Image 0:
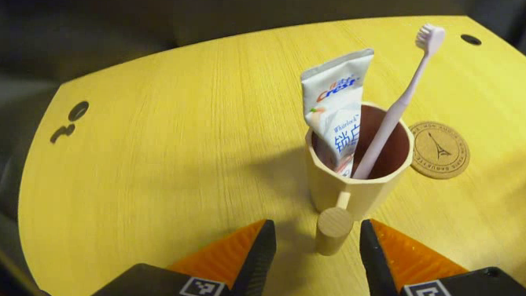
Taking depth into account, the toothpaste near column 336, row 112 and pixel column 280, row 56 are 29.2 cm apart.
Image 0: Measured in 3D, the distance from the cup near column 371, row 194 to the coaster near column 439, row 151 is 16.0 cm.
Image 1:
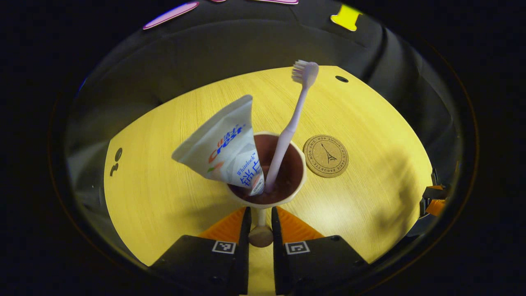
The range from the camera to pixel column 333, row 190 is 18.3 cm.
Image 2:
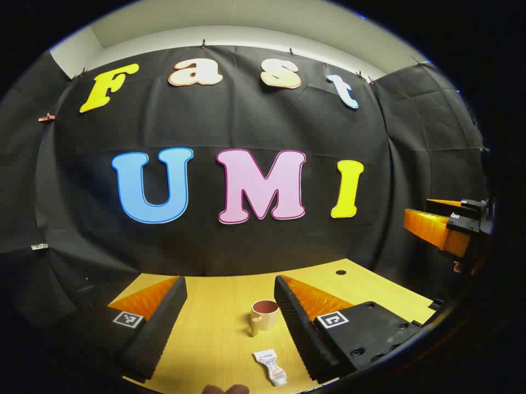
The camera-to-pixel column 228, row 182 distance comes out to 65.0 cm.
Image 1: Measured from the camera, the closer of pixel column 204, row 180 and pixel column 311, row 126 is pixel column 204, row 180.
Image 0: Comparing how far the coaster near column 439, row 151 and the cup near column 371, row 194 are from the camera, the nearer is the cup.
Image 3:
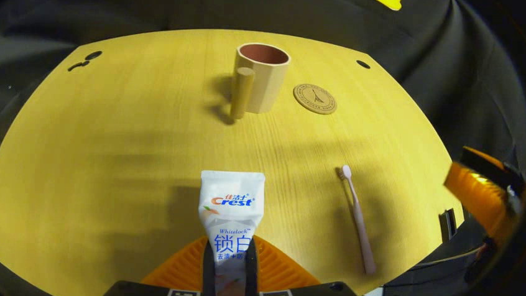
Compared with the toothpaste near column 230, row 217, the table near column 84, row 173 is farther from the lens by 7.0 cm.
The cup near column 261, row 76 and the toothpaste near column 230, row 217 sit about 22.0 cm from each other.
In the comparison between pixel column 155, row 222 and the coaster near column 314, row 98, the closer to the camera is pixel column 155, row 222.
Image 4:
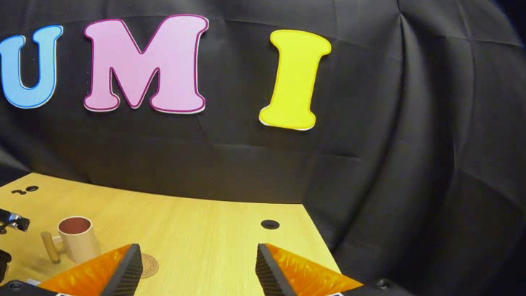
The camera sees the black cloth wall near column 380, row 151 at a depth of 75.7 cm.
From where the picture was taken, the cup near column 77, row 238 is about 30.0 cm away.
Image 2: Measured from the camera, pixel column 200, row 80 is 58.9 cm away.
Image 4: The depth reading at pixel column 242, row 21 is 53.8 cm.
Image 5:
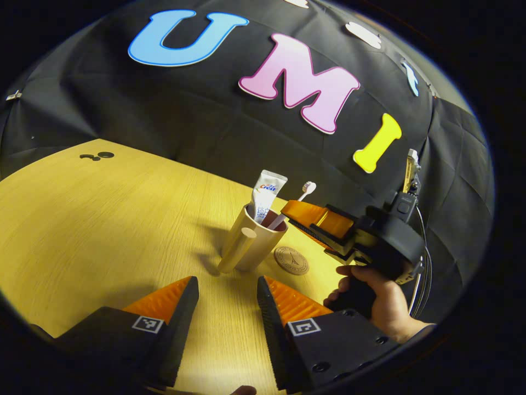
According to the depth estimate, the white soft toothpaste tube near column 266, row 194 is 24.7 cm from the camera.
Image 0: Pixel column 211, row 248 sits 12.2 cm from the camera.
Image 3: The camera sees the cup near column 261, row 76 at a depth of 26.6 cm.
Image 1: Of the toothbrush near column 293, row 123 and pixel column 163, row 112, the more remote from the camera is pixel column 163, row 112.
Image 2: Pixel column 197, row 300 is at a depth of 51.8 cm.
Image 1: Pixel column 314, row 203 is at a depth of 17.4 cm.
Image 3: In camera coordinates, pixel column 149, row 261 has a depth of 16.5 cm.
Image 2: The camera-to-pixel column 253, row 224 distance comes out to 69.9 cm.
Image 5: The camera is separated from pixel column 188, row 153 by 51.1 cm.
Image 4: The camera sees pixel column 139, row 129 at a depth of 59.8 cm.
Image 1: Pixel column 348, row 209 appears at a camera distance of 16.4 cm.
